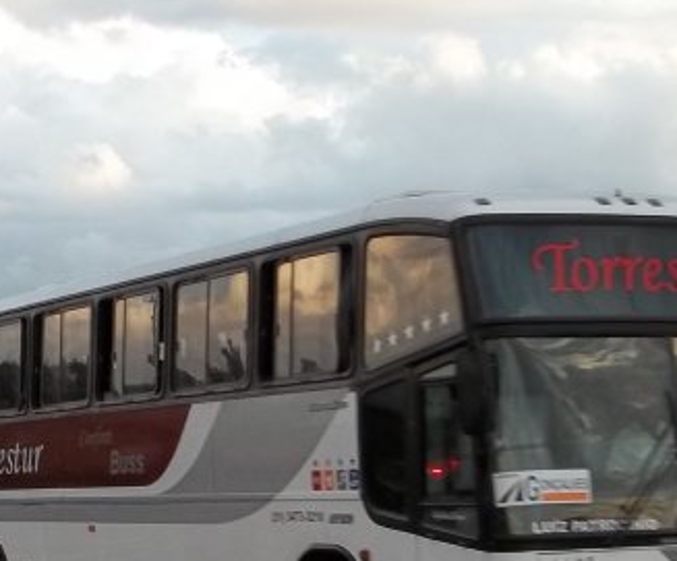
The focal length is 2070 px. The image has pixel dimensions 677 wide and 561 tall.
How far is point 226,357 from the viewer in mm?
15645

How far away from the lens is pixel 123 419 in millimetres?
17277

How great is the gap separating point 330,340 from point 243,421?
4.75 feet

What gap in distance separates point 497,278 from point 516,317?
0.98 ft

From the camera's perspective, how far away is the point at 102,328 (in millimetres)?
17823

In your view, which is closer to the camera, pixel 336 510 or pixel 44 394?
pixel 336 510

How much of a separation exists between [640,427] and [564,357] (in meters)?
0.63

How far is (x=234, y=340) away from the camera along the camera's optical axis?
51.0ft

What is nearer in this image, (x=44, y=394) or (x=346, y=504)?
(x=346, y=504)

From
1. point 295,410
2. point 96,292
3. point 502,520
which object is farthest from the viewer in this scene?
point 96,292

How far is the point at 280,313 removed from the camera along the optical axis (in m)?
15.0

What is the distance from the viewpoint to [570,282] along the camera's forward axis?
42.1ft

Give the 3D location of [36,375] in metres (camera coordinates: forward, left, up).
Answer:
(19.21, 2.81, -0.89)

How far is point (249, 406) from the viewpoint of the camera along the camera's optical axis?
50.1ft

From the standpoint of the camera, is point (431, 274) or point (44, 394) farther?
point (44, 394)

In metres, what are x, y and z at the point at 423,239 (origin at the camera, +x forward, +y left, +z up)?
(13.25, -0.54, 0.26)

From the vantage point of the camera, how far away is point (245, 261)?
51.1ft

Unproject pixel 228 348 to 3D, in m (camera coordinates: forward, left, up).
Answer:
(15.62, 0.83, -0.52)

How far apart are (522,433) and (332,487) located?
2207 mm

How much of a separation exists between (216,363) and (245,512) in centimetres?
121

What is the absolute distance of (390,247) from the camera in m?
13.6

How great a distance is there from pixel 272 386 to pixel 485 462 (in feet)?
10.0

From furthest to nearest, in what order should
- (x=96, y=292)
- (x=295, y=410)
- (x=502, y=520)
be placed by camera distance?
(x=96, y=292)
(x=295, y=410)
(x=502, y=520)
